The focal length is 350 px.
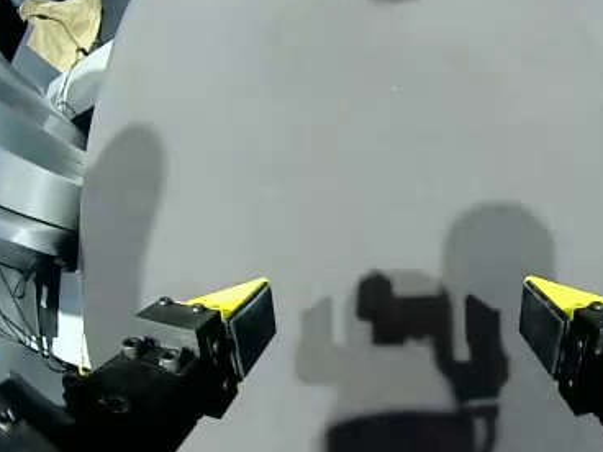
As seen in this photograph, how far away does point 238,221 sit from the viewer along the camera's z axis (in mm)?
263

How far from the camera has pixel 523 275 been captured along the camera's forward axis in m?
0.18

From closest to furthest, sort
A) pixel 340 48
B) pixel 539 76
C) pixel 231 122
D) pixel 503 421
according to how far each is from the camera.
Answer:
pixel 503 421 < pixel 539 76 < pixel 340 48 < pixel 231 122

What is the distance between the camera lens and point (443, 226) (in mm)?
208

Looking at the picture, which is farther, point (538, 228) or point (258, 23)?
point (258, 23)

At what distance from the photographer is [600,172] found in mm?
170

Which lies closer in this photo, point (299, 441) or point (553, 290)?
point (553, 290)

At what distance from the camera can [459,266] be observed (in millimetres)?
201

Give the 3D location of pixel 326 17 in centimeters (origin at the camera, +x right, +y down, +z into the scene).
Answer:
(1.4, -18.4, 27.0)

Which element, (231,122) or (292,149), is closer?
(292,149)

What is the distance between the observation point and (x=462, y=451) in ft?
0.59

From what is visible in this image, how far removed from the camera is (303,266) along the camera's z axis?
0.784 feet

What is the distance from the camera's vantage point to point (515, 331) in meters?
0.18

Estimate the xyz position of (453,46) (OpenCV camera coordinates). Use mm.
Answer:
(113, -139, 223)

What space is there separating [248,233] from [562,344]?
0.22m

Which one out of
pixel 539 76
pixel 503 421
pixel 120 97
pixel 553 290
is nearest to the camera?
pixel 553 290

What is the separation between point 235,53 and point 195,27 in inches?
3.37

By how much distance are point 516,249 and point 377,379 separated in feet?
0.41

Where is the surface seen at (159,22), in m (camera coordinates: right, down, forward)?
(-0.199, -0.238, 0.362)

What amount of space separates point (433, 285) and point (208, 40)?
31.2 centimetres

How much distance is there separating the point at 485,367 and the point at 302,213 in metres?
0.16

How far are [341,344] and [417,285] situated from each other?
0.06 m

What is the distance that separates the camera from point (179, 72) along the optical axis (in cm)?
32.3
